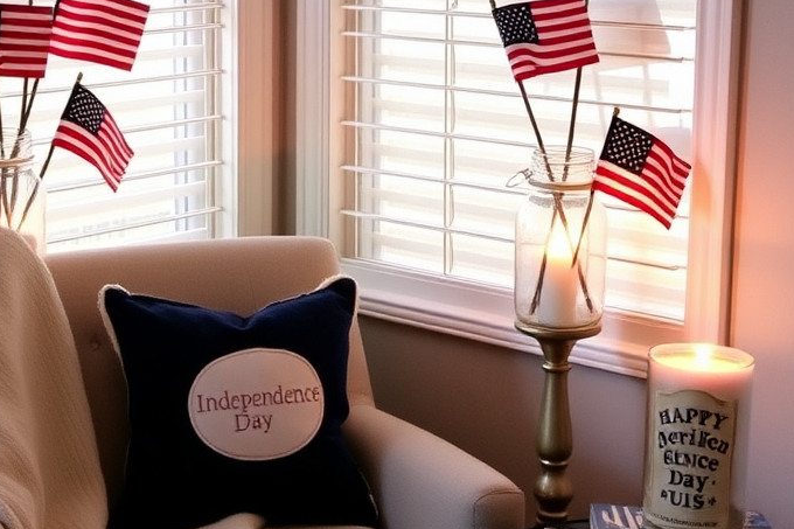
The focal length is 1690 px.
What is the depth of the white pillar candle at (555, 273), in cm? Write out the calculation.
Edge pixels: (553, 223), (576, 322)
Actual size ≈ 16.0 cm
Size in pixels = √((576 − 553)² + (322 − 223)²) = 102 px
Depth = focal length × actual size / size in pixels = 1690 × 16.0 / 102 = 265.1 cm
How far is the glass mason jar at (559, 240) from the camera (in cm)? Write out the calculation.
Edge pixels: (562, 149), (559, 333)
Actual size ≈ 29.2 cm
Size in pixels = √((562 − 559)² + (333 − 149)²) = 184 px
Depth = focal length × actual size / size in pixels = 1690 × 29.2 / 184 = 268.2 cm
